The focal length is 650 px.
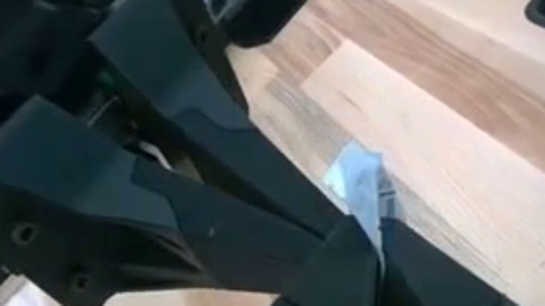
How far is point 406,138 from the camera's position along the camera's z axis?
33.2 cm

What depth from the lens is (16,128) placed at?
135mm

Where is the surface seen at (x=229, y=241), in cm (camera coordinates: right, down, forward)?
(-0.8, 1.7, 12.9)

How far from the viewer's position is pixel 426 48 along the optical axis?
359 mm

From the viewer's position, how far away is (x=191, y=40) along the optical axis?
15.8cm

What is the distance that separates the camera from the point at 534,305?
0.244m

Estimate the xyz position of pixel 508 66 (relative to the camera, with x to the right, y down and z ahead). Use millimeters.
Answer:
(117, -43, 315)

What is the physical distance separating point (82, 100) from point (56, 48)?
0.014m

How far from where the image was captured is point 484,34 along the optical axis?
1.106 ft

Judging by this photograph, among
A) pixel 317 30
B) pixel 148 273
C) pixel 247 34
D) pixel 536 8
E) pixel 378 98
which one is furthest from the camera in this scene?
pixel 317 30

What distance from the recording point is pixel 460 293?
0.076 m

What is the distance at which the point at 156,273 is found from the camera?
15.6 centimetres

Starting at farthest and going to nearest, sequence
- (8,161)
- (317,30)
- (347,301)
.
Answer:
(317,30), (8,161), (347,301)

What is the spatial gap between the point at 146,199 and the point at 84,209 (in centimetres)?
1.3

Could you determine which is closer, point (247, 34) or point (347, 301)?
point (347, 301)

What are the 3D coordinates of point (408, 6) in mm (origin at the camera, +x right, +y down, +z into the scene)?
(83, -89, 388)

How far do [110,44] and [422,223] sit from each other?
0.193m

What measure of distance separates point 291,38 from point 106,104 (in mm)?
300

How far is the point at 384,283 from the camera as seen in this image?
86 mm

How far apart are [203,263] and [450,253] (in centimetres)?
16.8

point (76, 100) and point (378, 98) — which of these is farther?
point (378, 98)

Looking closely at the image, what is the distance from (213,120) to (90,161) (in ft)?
0.089
